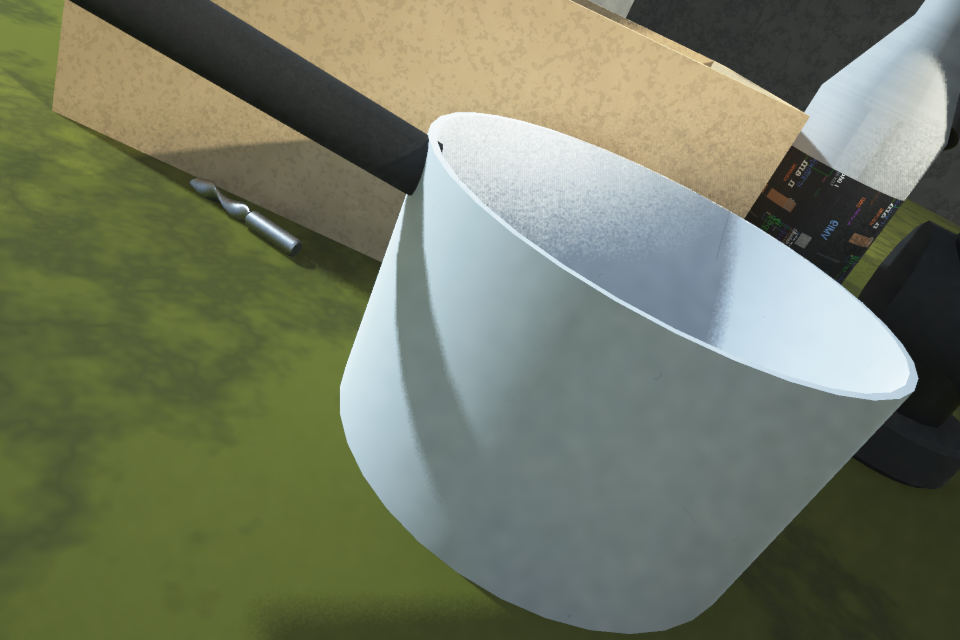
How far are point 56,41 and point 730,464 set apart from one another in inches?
20.98

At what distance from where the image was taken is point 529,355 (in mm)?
198

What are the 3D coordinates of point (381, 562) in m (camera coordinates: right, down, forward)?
(-0.032, 0.080, 0.226)

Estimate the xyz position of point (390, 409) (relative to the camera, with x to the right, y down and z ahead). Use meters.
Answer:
(-0.031, 0.031, 0.240)

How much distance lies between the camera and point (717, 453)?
0.643ft

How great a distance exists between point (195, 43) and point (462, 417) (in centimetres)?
14.1

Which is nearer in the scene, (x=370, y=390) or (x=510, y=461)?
(x=510, y=461)

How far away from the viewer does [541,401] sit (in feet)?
0.66

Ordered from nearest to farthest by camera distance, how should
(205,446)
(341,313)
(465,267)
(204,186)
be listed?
1. (465,267)
2. (205,446)
3. (341,313)
4. (204,186)

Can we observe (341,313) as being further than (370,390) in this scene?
Yes

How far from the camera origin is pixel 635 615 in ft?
0.78

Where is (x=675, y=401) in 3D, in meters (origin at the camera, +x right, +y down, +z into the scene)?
(0.054, 0.022, 0.188)

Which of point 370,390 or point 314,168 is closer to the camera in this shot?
point 370,390

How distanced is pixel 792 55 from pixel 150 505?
3341 millimetres

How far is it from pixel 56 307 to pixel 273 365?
0.08 metres

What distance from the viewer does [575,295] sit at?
0.609 ft

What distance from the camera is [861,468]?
43.7cm

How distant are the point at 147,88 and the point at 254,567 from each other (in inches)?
11.64

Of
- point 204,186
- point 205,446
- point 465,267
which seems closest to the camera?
point 465,267

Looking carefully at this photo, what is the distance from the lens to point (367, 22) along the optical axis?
0.35 metres

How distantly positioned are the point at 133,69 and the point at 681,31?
3450 mm

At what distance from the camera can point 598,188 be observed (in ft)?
1.18

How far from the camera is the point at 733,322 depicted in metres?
0.35
